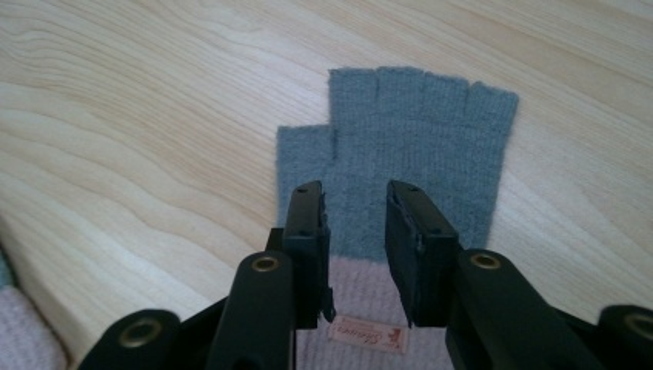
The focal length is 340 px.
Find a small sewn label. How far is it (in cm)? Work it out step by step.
Pixel: (375, 335)
Opposite edges: (330, 327), (407, 341)
Size in the image = sqrt((407 - 330)^2 + (341 - 327)^2) = 78 px
True size ≈ 3.5 cm
Depth = focal length * true size / size in the image = 340 * 3.5 / 78 = 15.3 cm
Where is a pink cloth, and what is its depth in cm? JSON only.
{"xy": [30, 349], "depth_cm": 14.9}
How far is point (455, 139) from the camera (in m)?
0.167
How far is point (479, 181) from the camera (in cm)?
16.1
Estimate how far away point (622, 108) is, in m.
0.163
